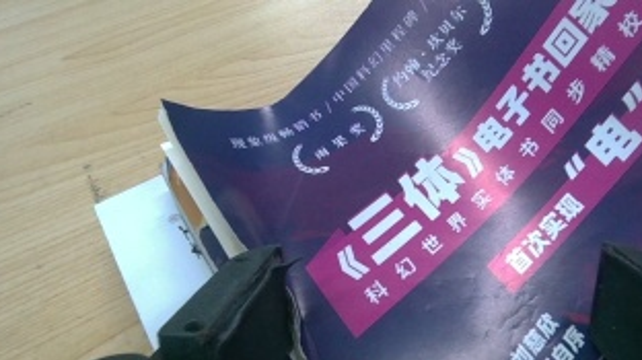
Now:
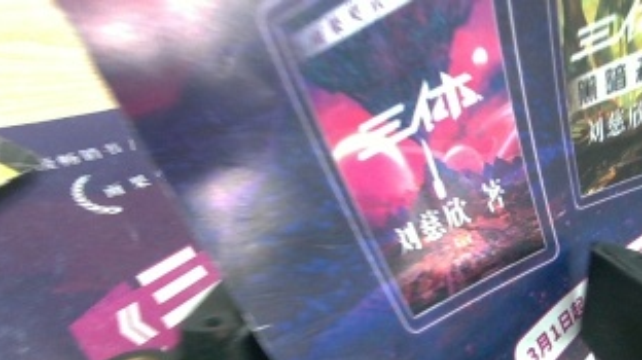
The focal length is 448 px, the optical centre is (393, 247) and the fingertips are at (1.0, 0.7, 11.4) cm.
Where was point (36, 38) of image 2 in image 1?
[245, 56]
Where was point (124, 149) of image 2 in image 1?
[323, 114]
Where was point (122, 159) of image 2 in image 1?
[323, 124]
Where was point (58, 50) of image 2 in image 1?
[263, 62]
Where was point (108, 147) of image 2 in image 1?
[312, 115]
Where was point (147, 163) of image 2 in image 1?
[343, 123]
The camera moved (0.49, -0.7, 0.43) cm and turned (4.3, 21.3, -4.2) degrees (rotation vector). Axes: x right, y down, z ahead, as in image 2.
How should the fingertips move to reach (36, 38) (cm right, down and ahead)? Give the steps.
Match in image 1: (245, 56)
Lens distortion: too large to triangulate
Estimated depth ≈ 17.0 cm
Right of the camera ≈ -13.7 cm
Down from the camera ≈ -8.0 cm
Offset = (right, down, depth) − fingertips = (-13.7, -8.0, 17.0) − (1.0, 0.7, 11.4) = (-14.7, -8.7, 5.6) cm
Would closing now pinch that exact spot? no
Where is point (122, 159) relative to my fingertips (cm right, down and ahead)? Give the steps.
Match in image 1: (323, 124)
Lens distortion: small, but there's too little parallax to triangulate reliably
Estimated depth ≈ 11.9 cm
Right of the camera = (x − centre x) × depth / focal length = (122 − 393) × 11.9 / 448 = -7.2 cm
Down from the camera = (y − centre y) × depth / focal length = (159 − 247) × 11.9 / 448 = -2.3 cm
Offset = (right, down, depth) − fingertips = (-7.2, -2.3, 11.9) − (1.0, 0.7, 11.4) = (-8.2, -3.0, 0.5) cm
Would closing now pinch that exact spot? no
